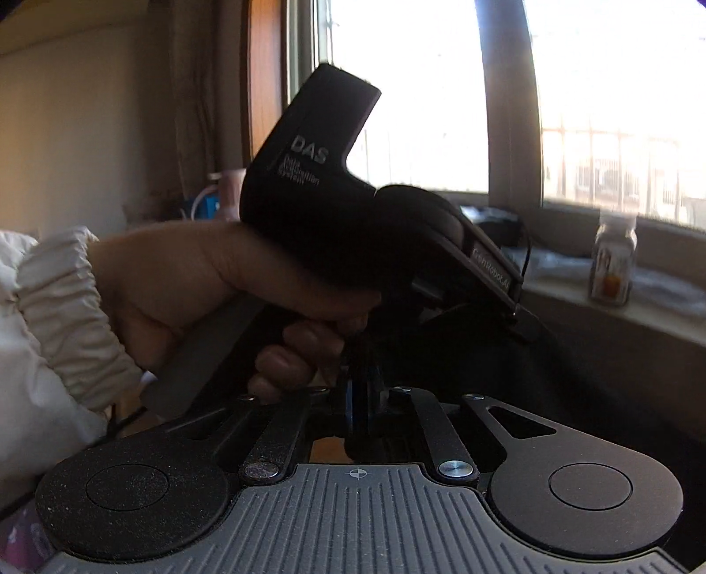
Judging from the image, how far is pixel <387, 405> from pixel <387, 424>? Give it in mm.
6 millimeters
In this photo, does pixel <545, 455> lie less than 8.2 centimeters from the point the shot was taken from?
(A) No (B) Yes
(B) Yes
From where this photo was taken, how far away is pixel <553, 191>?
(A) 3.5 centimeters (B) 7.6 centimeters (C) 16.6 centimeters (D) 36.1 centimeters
(D) 36.1 centimeters
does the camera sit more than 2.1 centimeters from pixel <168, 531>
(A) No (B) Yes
(B) Yes
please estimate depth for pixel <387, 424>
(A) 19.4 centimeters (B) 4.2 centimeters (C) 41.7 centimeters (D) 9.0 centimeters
(D) 9.0 centimeters
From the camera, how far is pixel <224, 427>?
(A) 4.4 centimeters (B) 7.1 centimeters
(B) 7.1 centimeters
